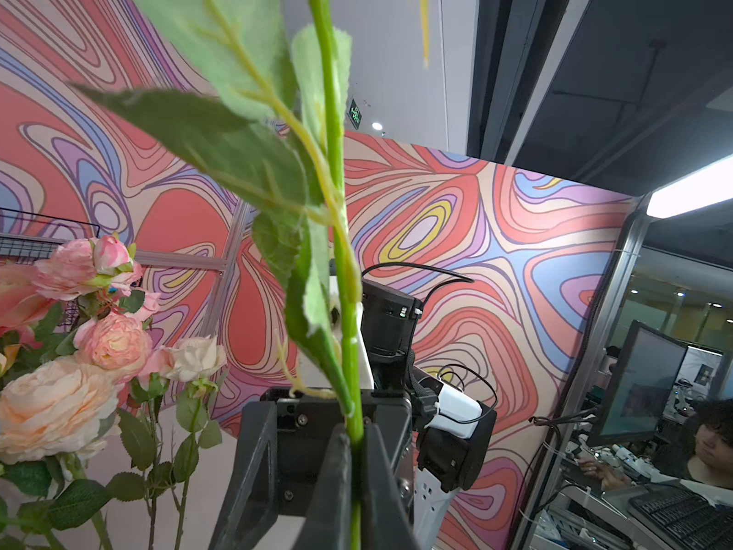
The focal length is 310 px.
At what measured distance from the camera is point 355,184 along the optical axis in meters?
0.898

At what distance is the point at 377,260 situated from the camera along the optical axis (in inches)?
34.52

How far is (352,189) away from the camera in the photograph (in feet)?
2.954

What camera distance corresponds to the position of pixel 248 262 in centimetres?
99.8

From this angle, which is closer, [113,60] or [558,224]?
[113,60]

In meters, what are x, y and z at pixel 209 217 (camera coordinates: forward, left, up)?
(0.905, 0.478, 0.165)

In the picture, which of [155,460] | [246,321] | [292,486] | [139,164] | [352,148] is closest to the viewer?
[292,486]

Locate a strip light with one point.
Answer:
(718,175)

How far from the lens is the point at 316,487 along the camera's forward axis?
72 mm

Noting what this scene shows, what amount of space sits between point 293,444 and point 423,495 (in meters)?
0.399

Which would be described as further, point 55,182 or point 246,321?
point 246,321

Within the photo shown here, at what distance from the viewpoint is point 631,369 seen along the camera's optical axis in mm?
587

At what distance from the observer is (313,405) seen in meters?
0.192

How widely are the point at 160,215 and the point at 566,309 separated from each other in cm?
103.0

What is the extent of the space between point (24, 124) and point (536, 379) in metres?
1.142

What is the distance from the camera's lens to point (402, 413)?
181 millimetres

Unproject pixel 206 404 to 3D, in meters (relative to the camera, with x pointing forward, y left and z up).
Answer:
(0.406, 0.216, -0.162)

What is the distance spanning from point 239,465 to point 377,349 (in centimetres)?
14.3
